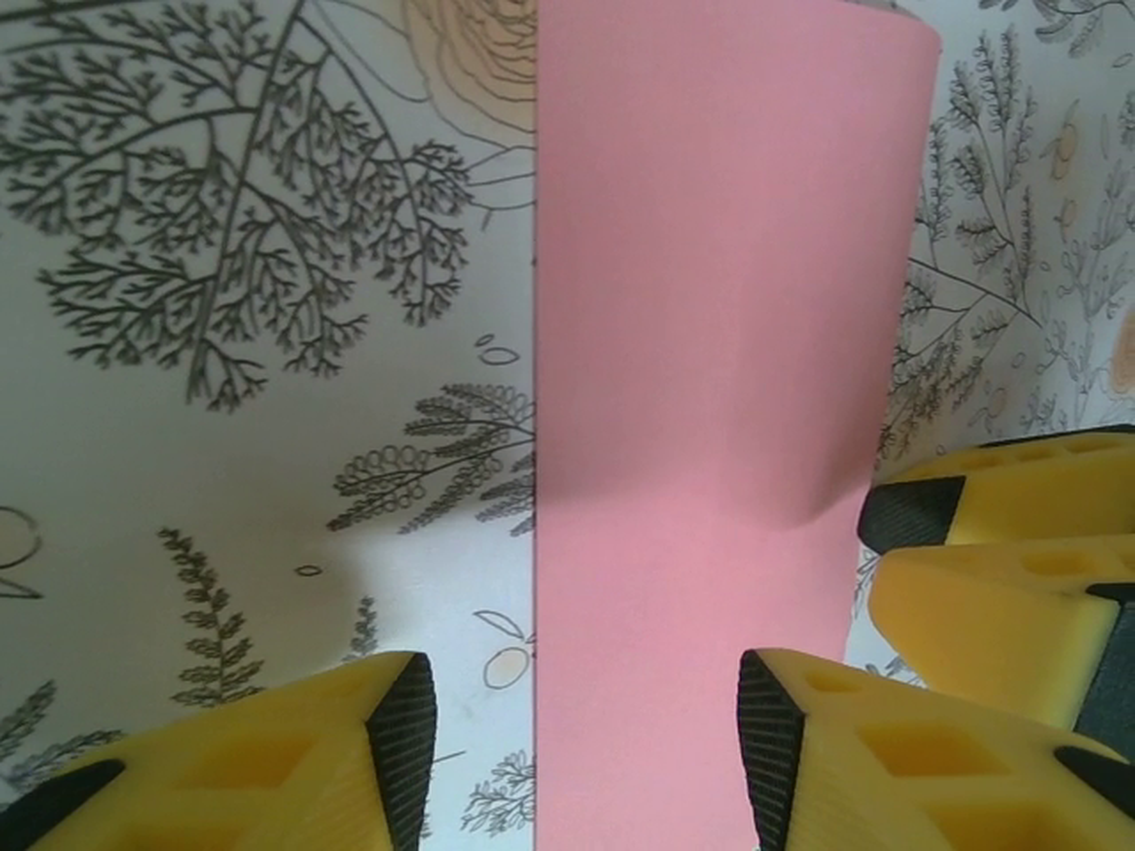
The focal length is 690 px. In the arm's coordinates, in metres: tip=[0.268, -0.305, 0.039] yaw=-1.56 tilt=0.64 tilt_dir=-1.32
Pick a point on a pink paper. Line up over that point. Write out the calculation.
Pink paper: at (731, 142)
Going straight down, the gripper lands at: (497, 601)
Error right in the picture ≈ 0.047 m
Error up in the picture ≈ 0.071 m
Picture right, in the arm's axes = (cos(yaw), sin(yaw)) = (cos(-1.56), sin(-1.56)) = (0.011, -1.000)
Picture up, in the arm's axes = (-sin(yaw), cos(yaw)) = (1.000, 0.011)
Move = error right * picture right + error up * picture up = 0.047 * (0.011, -1.000) + 0.071 * (1.000, 0.011) = (0.072, -0.046) m
Target = tip + move = (0.268, -0.305) + (0.072, -0.046) = (0.340, -0.351) m
Distance to move = sqrt(0.072^2 + (-0.046)^2) = 0.085 m
Lined up before moving (within 0.02 m)? 0.085 >= 0.02, so no
